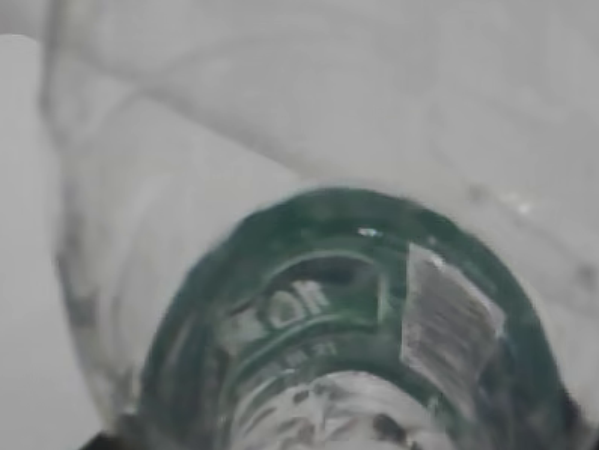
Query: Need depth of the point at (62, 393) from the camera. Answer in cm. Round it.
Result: Roughly 46 centimeters
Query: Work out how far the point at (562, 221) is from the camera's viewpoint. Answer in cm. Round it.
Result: Roughly 46 centimeters
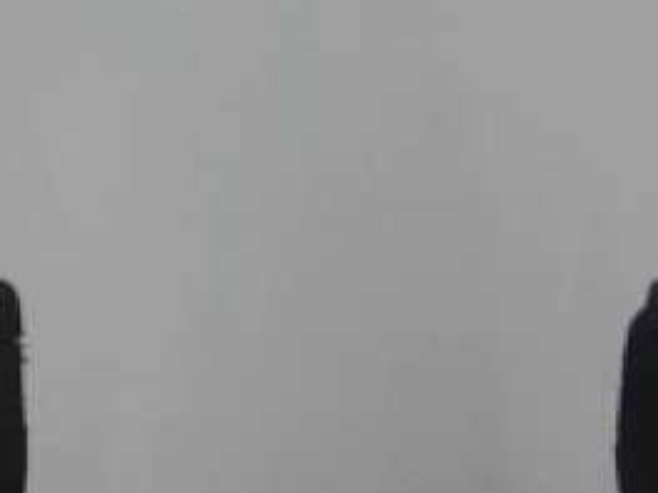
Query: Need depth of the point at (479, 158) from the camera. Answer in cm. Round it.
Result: Roughly 41 centimeters
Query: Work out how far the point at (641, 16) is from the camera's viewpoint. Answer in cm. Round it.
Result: Roughly 44 centimeters
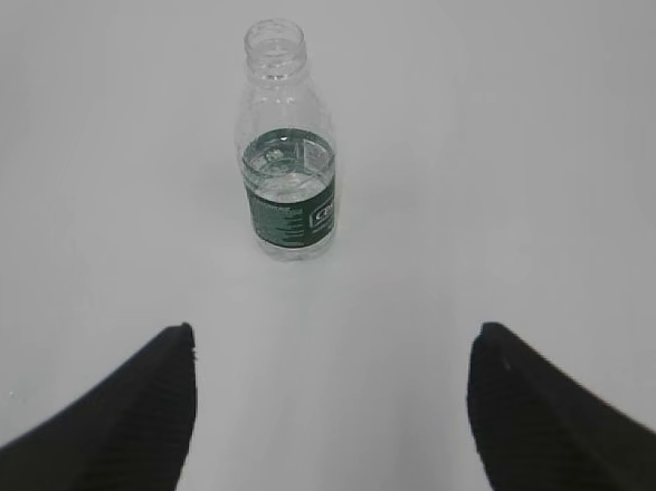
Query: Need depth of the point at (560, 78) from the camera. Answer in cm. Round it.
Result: Roughly 48 centimeters
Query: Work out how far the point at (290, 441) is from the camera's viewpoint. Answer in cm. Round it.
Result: Roughly 33 centimeters
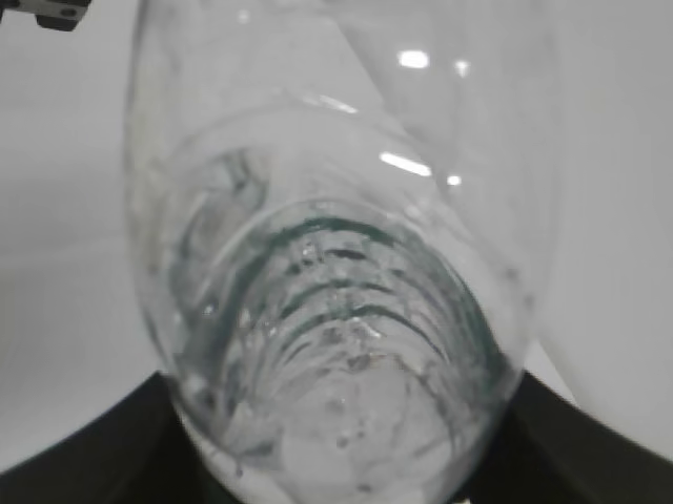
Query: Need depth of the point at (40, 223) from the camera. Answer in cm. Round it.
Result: Roughly 30 centimeters
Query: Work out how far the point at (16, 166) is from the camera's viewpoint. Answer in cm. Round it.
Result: Roughly 31 centimeters
